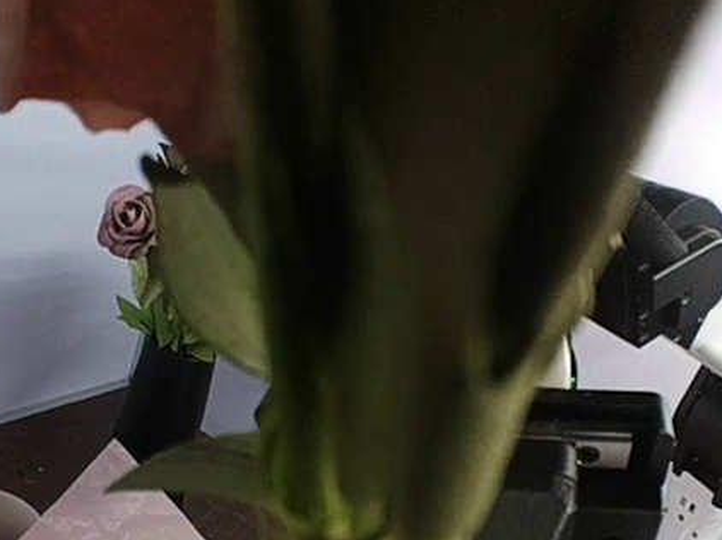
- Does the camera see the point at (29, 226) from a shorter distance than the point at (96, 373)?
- yes
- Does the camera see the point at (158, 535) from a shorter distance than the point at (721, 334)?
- no
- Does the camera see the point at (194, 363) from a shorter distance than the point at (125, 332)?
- yes
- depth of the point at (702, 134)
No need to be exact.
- 0.62 m
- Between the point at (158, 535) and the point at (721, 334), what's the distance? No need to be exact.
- 0.37 m
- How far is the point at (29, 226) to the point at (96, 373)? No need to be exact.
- 0.29 m
